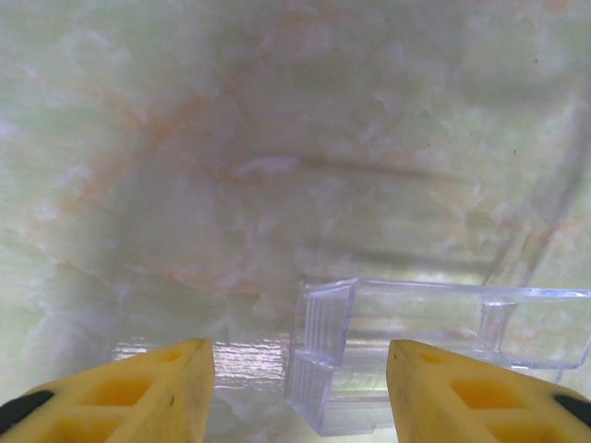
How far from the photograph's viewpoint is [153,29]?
15.1 cm

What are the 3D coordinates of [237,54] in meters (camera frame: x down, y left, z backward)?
(-0.073, 0.025, -0.159)

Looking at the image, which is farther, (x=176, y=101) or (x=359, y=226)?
(x=359, y=226)

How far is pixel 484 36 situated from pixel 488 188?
77mm

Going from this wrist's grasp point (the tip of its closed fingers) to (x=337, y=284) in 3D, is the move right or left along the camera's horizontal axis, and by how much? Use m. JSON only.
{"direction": "right", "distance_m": 0.020}

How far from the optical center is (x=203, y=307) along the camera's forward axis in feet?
0.55

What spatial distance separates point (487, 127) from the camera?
0.19 metres

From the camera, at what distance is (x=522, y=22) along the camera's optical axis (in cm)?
18.4

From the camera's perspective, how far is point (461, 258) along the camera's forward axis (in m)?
0.19

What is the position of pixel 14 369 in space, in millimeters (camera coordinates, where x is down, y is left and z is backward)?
(64, 122, -155)

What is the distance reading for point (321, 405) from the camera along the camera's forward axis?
7.31 inches

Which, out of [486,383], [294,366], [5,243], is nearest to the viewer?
[486,383]

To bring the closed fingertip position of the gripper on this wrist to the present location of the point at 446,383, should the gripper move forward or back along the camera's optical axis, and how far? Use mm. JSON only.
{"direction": "back", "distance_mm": 27}

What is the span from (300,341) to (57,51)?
166mm

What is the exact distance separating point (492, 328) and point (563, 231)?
6.8 cm

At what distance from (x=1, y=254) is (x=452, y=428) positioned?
17.5 centimetres

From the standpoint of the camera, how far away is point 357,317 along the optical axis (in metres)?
0.18

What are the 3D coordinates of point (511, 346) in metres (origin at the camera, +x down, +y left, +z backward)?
(0.071, -0.123, -0.205)

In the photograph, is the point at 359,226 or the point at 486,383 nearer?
the point at 486,383

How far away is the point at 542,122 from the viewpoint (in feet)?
0.63

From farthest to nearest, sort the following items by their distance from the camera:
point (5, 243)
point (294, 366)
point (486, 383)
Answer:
point (294, 366) → point (5, 243) → point (486, 383)

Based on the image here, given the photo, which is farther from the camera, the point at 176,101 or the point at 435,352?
the point at 176,101

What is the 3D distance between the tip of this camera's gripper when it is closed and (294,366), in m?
0.10

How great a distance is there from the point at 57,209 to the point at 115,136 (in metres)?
0.04

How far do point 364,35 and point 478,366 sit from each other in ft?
0.50

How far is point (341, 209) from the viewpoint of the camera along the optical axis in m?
0.18

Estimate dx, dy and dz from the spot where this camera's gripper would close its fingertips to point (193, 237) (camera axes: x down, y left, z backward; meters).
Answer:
(-0.022, 0.047, -0.069)
